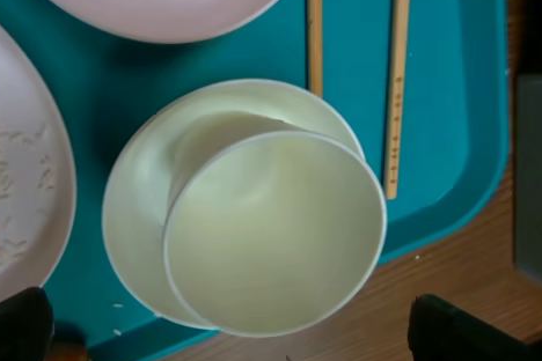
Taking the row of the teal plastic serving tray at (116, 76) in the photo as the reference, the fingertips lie below it.
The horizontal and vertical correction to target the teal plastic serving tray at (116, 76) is 54 mm to the left and 36 mm up.
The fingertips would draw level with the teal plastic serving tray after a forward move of 110 mm.
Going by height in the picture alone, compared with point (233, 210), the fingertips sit lower.
